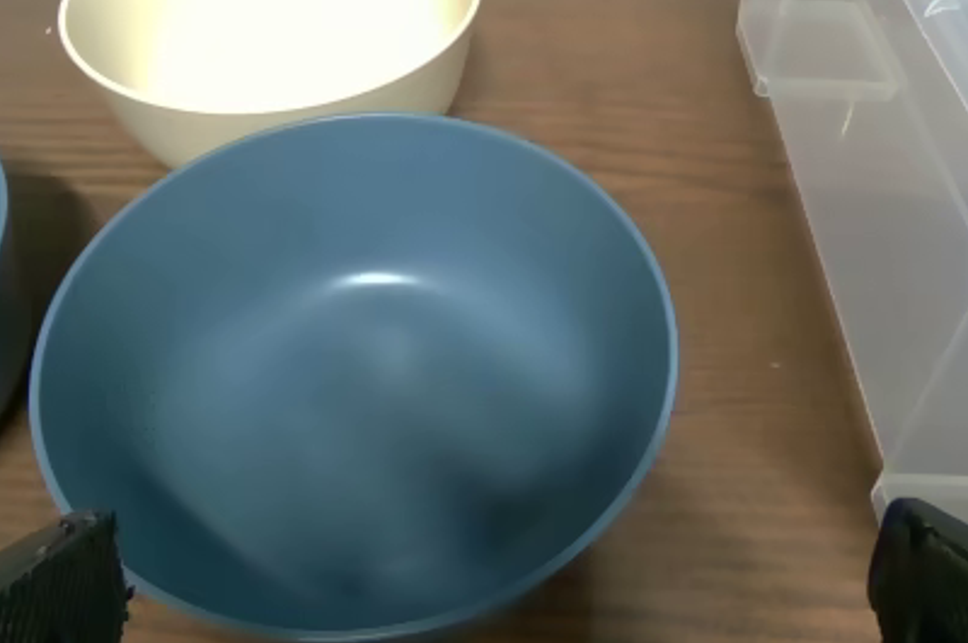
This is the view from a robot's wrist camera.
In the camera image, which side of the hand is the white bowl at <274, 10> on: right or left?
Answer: left
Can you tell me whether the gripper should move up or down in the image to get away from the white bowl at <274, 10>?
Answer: down
